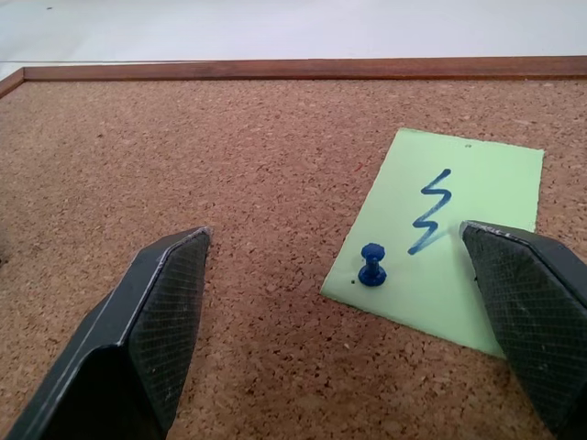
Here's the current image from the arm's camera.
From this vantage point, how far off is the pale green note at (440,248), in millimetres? 109 millimetres.
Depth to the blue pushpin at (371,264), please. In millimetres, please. 101 millimetres.
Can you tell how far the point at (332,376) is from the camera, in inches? 3.6 inches.
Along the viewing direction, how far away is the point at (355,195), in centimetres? 13.0 centimetres.
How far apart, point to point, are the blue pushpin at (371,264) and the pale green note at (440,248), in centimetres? 2.5 centimetres.
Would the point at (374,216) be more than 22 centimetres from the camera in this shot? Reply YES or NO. NO.
